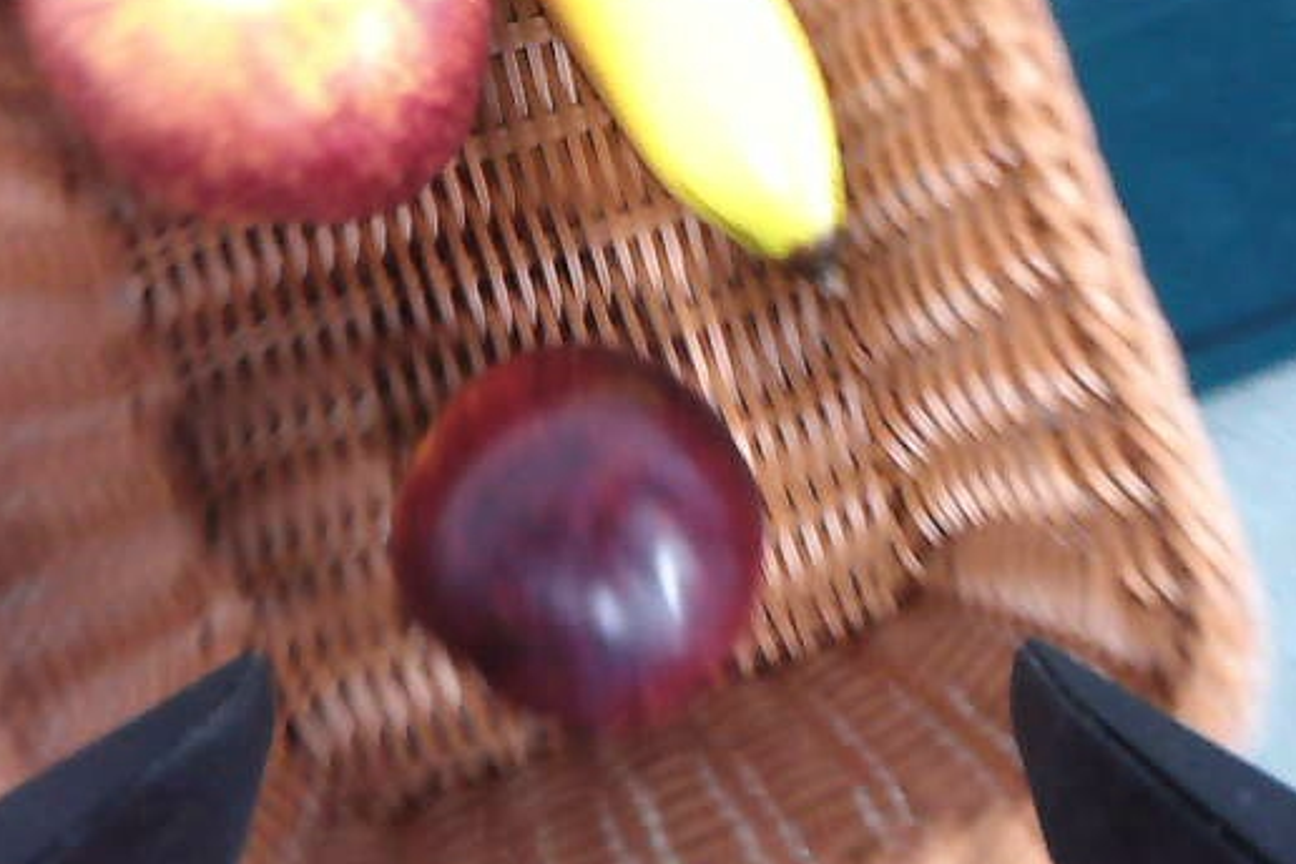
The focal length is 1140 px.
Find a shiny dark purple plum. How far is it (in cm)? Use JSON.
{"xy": [573, 543], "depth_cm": 16.5}
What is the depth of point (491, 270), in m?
0.226
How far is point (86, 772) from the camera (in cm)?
9.6
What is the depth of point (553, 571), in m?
0.166
